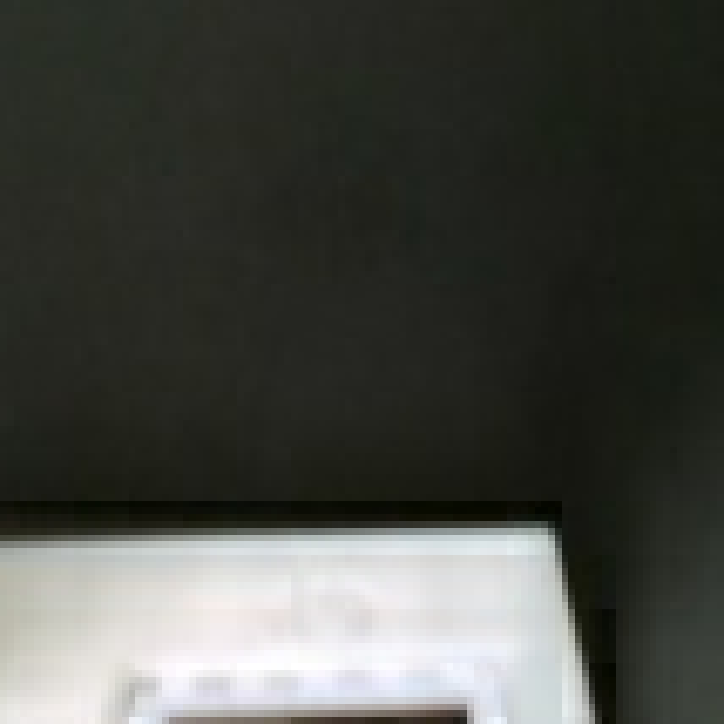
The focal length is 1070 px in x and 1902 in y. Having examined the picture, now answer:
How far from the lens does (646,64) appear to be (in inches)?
3.42

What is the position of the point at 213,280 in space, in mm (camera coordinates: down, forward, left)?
(-4, 91, 13)

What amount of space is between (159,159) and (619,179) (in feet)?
0.125

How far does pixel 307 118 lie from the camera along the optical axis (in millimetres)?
88

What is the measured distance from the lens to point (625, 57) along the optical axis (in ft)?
0.285

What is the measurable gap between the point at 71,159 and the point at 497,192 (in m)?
0.035

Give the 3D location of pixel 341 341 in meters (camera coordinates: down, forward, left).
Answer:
(-0.001, 0.092, 0.002)

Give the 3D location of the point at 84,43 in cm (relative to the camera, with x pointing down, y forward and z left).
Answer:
(-1.4, 8.7, 2.2)

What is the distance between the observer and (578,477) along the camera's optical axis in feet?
0.305

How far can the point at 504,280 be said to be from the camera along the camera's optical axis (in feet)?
0.296

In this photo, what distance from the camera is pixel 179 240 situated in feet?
0.297

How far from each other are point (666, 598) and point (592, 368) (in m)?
0.014

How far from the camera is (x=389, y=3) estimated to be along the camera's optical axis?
8.7 centimetres

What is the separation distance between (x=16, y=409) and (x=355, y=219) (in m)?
0.031

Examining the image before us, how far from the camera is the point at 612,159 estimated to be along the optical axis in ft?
0.290

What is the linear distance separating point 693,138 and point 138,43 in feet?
0.150

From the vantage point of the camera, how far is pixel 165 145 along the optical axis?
0.089 meters

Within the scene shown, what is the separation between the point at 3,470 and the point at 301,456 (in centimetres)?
2.6
